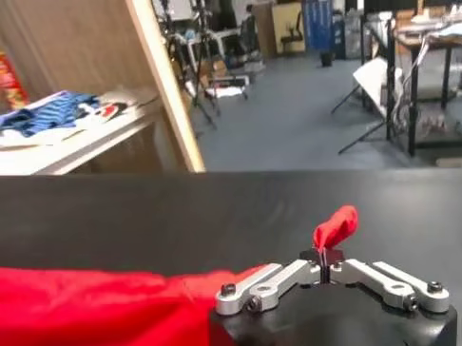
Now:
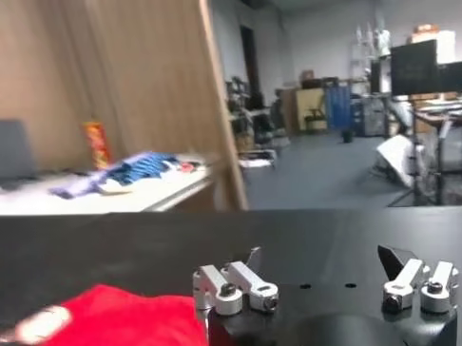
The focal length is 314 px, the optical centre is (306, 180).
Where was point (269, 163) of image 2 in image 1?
[241, 91]
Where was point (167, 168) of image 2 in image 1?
[84, 113]
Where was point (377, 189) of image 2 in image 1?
[353, 119]
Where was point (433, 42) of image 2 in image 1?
out of view
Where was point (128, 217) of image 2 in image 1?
[13, 183]
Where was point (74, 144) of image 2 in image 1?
out of view
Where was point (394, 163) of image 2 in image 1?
[371, 92]
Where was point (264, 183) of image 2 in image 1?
[235, 115]
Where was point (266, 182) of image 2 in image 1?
[237, 114]
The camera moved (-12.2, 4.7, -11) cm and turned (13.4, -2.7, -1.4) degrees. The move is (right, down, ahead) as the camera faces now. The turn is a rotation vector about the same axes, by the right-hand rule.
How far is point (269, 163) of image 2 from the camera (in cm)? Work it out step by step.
Same point in image 1: (241, 91)
Lens distortion: small
Without the rotation = (241, 91) rotated by (-13.4, 2.7, 1.4) degrees = (260, 166)
Parallax in x = 260 - 269 = -9 px, too small to triangulate
Estimated depth ≈ 488.5 cm
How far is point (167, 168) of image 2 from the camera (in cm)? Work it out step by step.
Same point in image 1: (84, 113)
Lens distortion: small
Without the rotation = (84, 113) rotated by (-13.4, 2.7, 1.4) degrees = (111, 183)
Parallax in x = 111 - 167 = -56 px
Pixels from centre = 111 - 306 = -195 px
Depth = (focal length × move right - pixels from centre × move ahead) / parallax = (314 × (-12.2) - (-195) × (-11)) / (-56) = (-3830.8 - 2145) / (-56) = -5975.8 / (-56) = 106.7 cm
